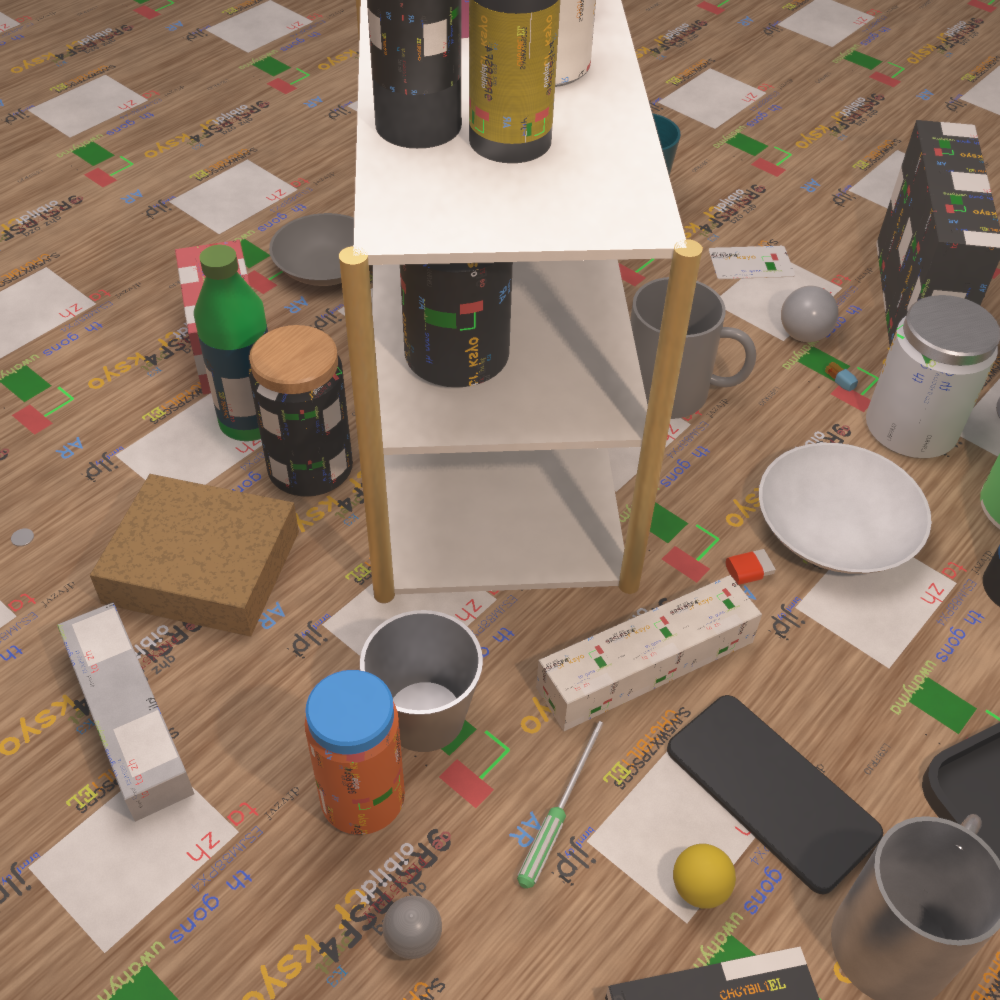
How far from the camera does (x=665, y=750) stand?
0.893 metres

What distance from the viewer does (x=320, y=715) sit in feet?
2.481

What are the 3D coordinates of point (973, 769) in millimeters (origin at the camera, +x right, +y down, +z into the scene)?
(358, 204, 885)

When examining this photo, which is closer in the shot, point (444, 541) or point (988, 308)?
point (444, 541)

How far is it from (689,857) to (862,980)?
0.440ft

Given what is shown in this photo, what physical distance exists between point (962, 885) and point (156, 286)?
37.25 inches

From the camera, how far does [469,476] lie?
41.78 inches

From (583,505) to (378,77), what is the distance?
42.3 centimetres

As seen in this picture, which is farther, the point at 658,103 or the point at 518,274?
the point at 658,103

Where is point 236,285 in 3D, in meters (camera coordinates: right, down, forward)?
(-0.221, -0.180, 0.982)

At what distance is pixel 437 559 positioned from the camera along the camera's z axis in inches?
39.31

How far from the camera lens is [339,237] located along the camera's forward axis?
1281 mm

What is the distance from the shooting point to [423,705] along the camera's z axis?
91.0 cm

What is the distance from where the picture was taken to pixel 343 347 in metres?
1.182

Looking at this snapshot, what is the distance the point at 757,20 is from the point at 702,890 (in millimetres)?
1288

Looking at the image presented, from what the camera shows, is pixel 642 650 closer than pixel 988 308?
Yes

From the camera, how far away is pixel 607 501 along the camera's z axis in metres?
1.045
